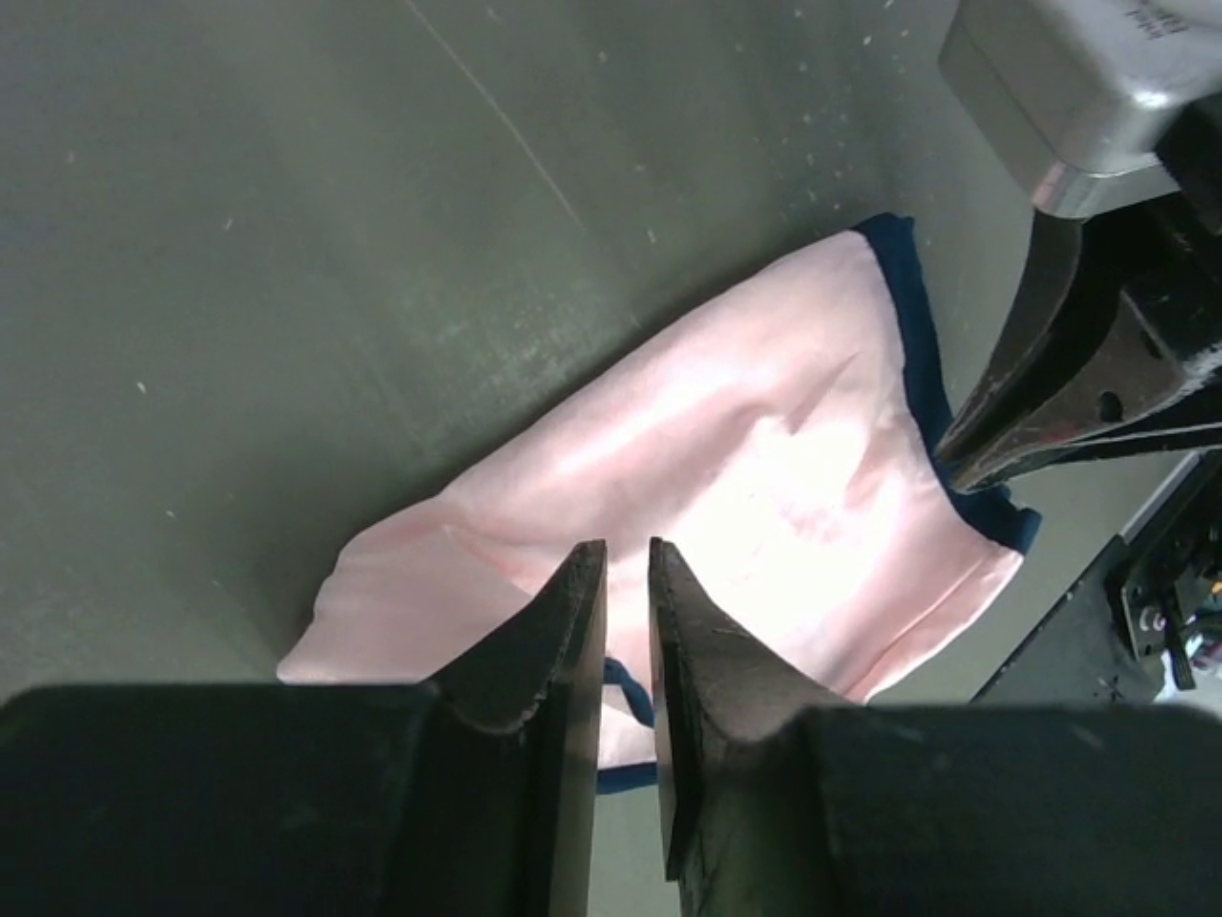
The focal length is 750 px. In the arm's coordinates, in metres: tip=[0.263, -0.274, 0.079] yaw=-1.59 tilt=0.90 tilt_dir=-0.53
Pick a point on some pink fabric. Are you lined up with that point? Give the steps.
Pink fabric: at (753, 438)
Spot straight below the gripper: (525, 514)
Offset right in the picture ≈ 0.066 m
Offset up in the picture ≈ 0.017 m
Picture right, in the arm's axes = (cos(yaw), sin(yaw)) = (cos(-1.59), sin(-1.59)) = (-0.019, -1.000)
Picture up, in the arm's axes = (-sin(yaw), cos(yaw)) = (1.000, -0.019)
Move = offset right * picture right + offset up * picture up = 0.066 * (-0.019, -1.000) + 0.017 * (1.000, -0.019) = (0.016, -0.066) m
Goal = tip + move = (0.263, -0.274) + (0.016, -0.066) = (0.279, -0.340) m
Distance to move = sqrt(0.016^2 + (-0.066)^2) = 0.068 m
Lined up (within 0.02 m)? 0.068 >= 0.02, so no
